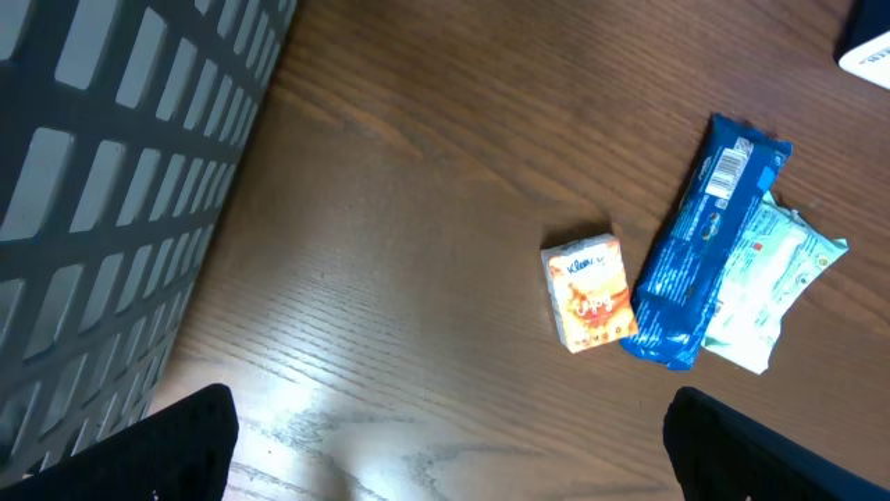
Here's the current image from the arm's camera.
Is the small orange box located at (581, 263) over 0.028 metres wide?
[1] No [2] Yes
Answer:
2
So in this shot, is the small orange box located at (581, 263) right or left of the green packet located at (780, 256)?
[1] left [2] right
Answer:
1
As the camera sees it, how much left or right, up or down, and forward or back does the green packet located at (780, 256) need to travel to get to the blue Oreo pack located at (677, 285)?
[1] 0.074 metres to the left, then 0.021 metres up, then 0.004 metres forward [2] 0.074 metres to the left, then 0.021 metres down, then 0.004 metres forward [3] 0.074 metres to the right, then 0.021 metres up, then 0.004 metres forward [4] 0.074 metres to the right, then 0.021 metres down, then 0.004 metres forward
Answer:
2
